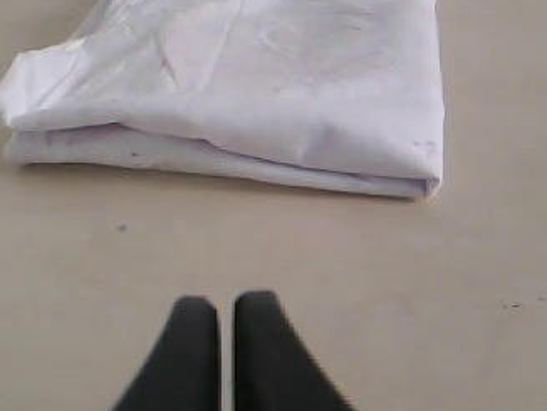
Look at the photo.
is the camera less than 20 inches away from the spot at pixel (175,104)
Return JSON.
Answer: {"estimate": true}
In this picture, how far from the camera is the spot at pixel (96,275) in inches? Return JSON.
Answer: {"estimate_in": 14.8}
Which is closer: the spot at pixel (94,391), the spot at pixel (14,275)? Return JSON.
Answer: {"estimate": "spot at pixel (94,391)"}
Measure how far the spot at pixel (14,275) and the spot at pixel (94,391) are from each other. [inches] Return JSON.
Answer: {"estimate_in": 3.2}
In the actual world, the spot at pixel (433,223) is how far from the spot at pixel (213,12) in inches? Return JSON.
Answer: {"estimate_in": 7.6}
Which lies at a shorter distance from the camera: the spot at pixel (218,302) or the spot at pixel (213,12)? Return JSON.
Answer: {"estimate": "spot at pixel (218,302)"}
need distance the spot at pixel (96,275) to the spot at pixel (218,302)
[inches] Return JSON.
Answer: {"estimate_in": 10.8}
At what distance from the camera does the spot at pixel (433,223) appear in inches? Return JSON.
Answer: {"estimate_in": 15.1}
